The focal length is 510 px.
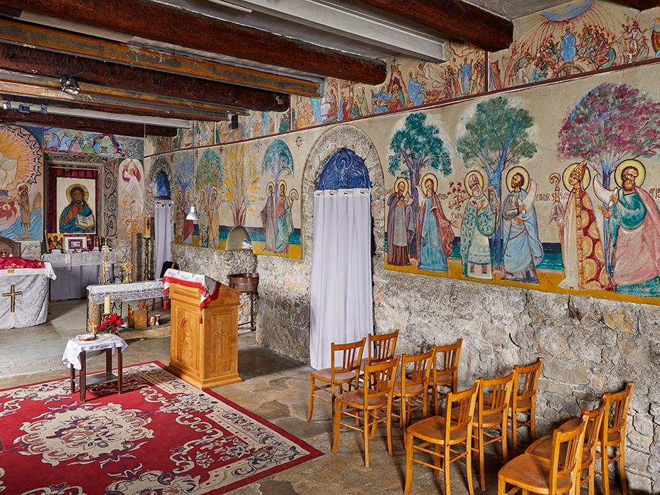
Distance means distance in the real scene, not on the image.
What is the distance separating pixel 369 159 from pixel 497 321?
2.52m

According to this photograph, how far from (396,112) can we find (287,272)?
304 centimetres

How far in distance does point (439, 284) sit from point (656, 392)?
2.17 meters

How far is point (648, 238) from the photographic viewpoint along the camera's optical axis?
13.3ft

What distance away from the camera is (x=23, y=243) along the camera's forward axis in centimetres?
1078

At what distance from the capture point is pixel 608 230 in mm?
4283

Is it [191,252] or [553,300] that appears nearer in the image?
[553,300]

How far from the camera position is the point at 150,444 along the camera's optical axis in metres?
4.78

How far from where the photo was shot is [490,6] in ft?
15.0

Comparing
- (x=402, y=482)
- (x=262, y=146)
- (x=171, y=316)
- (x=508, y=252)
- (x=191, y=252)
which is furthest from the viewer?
(x=191, y=252)

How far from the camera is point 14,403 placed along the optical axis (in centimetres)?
576

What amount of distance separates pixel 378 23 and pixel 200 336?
4.07 meters

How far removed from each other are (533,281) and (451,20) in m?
2.42

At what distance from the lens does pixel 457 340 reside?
17.6 feet

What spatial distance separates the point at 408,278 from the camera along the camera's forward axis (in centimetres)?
591

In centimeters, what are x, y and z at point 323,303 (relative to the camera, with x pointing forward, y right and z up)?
(704, -9, -77)

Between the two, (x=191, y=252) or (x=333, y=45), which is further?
(x=191, y=252)

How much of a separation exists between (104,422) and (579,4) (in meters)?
5.98

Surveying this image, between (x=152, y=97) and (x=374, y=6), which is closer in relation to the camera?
(x=374, y=6)

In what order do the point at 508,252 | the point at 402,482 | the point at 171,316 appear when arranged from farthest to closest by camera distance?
the point at 171,316, the point at 508,252, the point at 402,482

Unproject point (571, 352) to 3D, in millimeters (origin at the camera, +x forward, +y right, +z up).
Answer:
(4484, 2101, -913)

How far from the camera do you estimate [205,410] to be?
5632 mm

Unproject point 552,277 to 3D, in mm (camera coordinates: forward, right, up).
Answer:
(4615, 1991, -271)
